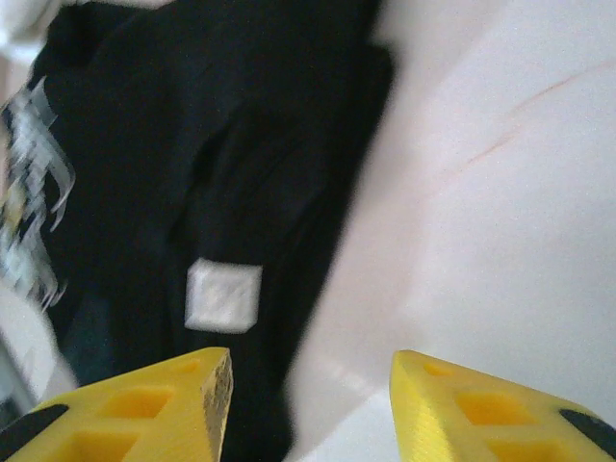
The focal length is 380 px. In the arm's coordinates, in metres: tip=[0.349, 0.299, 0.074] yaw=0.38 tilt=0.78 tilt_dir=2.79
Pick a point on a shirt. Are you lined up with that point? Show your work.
Shirt: at (241, 164)
Going straight down, the gripper lands at: (407, 323)
Offset right in the picture ≈ -0.057 m
Offset up in the picture ≈ 0.062 m
Picture right, in the arm's axes = (cos(yaw), sin(yaw)) = (cos(0.38), sin(0.38)) = (0.929, 0.371)
Picture up, in the arm's axes = (-sin(yaw), cos(yaw)) = (-0.371, 0.929)
Move = offset right * picture right + offset up * picture up = -0.057 * (0.929, 0.371) + 0.062 * (-0.371, 0.929) = (-0.076, 0.036) m
Goal = tip + move = (0.349, 0.299) + (-0.076, 0.036) = (0.273, 0.335) m
Distance to move = sqrt((-0.076)^2 + 0.036^2) = 0.084 m
Lined up (within 0.02 m)? 0.084 >= 0.02, so no
